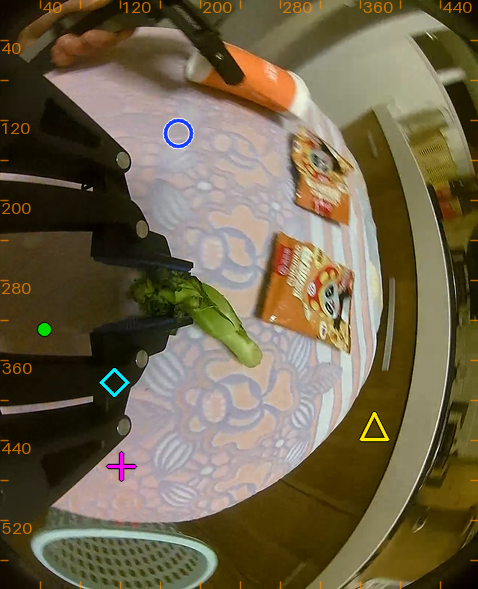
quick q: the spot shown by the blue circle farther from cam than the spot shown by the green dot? yes
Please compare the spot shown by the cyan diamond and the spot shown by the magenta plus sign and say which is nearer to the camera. spot shown by the cyan diamond
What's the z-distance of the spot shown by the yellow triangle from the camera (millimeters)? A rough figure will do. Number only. 233
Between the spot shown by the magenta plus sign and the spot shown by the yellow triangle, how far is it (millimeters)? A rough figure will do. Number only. 306
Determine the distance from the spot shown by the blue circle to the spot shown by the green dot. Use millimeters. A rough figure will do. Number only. 163
